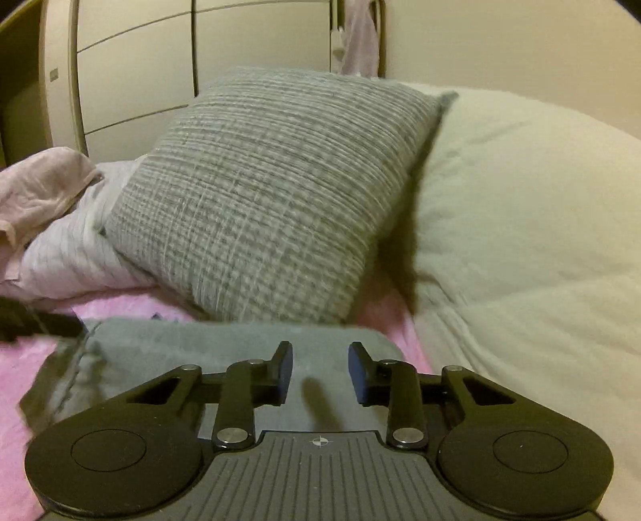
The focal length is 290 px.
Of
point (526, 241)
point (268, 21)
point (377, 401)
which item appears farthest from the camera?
point (268, 21)

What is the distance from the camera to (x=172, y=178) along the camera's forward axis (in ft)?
1.194

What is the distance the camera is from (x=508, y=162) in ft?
0.755

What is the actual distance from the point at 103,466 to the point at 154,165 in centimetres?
43.4

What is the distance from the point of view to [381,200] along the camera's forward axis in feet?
1.219

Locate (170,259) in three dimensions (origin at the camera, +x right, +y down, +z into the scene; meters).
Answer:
(-0.191, -0.015, 0.362)

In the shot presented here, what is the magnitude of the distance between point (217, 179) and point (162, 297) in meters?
0.217

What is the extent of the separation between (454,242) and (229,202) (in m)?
0.262

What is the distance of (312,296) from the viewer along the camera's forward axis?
12.83 inches

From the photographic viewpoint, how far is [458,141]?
0.315m

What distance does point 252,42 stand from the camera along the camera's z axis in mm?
1431

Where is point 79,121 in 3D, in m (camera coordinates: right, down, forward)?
(-1.732, -1.092, 1.479)

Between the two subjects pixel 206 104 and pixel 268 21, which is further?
pixel 268 21

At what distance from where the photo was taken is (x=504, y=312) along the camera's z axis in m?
0.203

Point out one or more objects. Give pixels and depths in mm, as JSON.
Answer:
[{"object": "cream duvet", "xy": [521, 240], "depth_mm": 200}]

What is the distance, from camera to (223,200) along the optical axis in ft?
1.158

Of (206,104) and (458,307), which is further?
(206,104)

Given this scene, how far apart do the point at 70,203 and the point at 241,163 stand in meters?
0.570
